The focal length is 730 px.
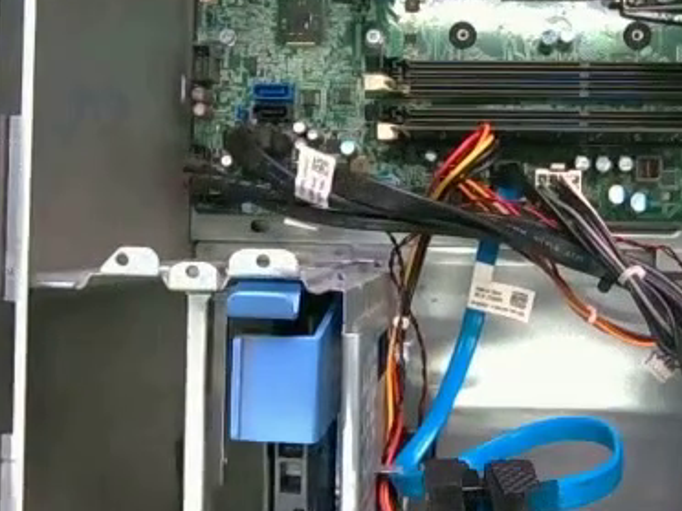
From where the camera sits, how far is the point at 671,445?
0.315 m

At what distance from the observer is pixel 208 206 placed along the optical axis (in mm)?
329

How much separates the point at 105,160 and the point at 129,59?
4.3 centimetres

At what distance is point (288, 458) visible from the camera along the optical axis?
0.620 feet

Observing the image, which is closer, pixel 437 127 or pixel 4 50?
pixel 4 50

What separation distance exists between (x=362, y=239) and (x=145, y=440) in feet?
0.396

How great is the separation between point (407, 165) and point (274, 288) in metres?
0.148

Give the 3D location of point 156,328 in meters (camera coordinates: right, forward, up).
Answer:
(-0.076, 0.316, -0.030)

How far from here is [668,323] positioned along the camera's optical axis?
0.233 m

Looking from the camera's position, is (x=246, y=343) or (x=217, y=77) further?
(x=217, y=77)

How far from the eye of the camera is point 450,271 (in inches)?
12.87

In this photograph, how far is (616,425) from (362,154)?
0.167 metres

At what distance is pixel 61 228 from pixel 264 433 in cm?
8.1

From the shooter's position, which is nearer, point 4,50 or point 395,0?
point 4,50

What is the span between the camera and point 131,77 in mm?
268

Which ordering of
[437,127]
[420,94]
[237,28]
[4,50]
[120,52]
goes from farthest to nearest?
[237,28] > [420,94] > [437,127] > [120,52] > [4,50]

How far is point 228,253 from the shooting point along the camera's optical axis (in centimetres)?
34.4

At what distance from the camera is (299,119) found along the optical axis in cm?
32.2

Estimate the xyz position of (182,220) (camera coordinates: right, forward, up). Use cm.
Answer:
(-6.9, 33.0, 1.6)

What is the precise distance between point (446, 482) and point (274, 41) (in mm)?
230

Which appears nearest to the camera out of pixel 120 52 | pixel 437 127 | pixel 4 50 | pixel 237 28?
pixel 4 50

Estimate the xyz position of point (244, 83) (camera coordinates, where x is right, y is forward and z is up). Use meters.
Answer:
(-0.042, 0.328, 0.077)

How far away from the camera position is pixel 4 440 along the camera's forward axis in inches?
7.35
